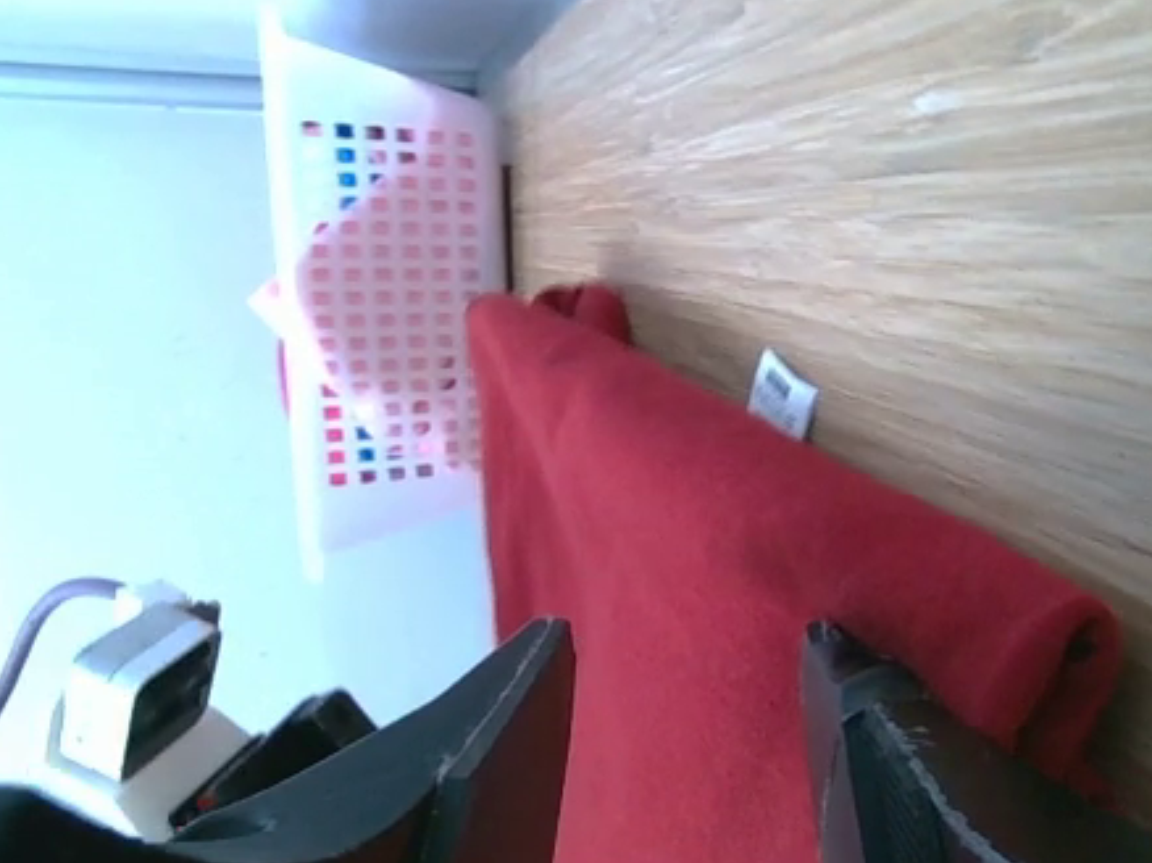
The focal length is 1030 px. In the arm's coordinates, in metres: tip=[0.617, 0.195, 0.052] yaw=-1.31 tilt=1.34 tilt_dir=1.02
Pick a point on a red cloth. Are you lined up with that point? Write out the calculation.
Red cloth: at (653, 517)
Where the gripper would land if lowered vertically: (792, 631)
Error right in the picture ≈ -0.045 m
Error up in the picture ≈ 0.013 m
Picture right, in the arm's axes = (cos(yaw), sin(yaw)) = (cos(-1.31), sin(-1.31)) = (0.258, -0.966)
Picture up, in the arm's axes = (-sin(yaw), cos(yaw)) = (0.966, 0.258)
Move = error right × picture right + error up × picture up = -0.045 × (0.258, -0.966) + 0.013 × (0.966, 0.258) = (0.001, 0.047) m
New position = tip + move = (0.617, 0.195) + (0.001, 0.047) = (0.618, 0.242) m
Distance to move = √(0.001² + 0.047²) = 0.047 m
Lined up (within 0.02 m)? 0.047 ≥ 0.02, so no
